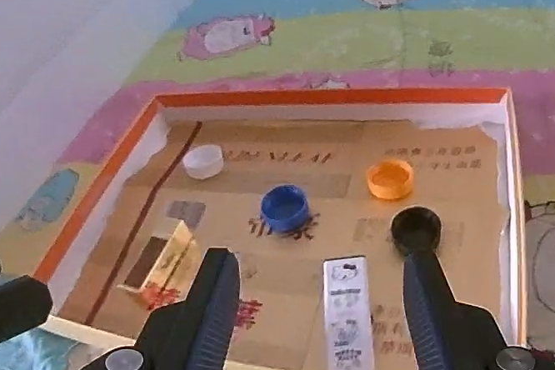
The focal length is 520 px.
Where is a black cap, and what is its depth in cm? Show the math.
Position in the image: (417, 227)
Edges: (391, 233), (441, 229)
Span in the image = sqrt((441 - 391)^2 + (233 - 229)^2) = 50 px
Physical span: about 3.0 cm
Distance = focal length * physical span / span in the image = 520 * 3.0 / 50 = 31.2 cm
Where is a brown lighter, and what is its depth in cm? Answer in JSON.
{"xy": [164, 263], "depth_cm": 30.9}
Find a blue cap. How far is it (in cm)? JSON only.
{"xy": [284, 207], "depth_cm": 33.5}
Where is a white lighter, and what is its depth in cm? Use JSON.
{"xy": [349, 317], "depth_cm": 26.1}
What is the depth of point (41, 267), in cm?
29.9
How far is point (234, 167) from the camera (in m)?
0.389
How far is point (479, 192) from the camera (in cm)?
32.5
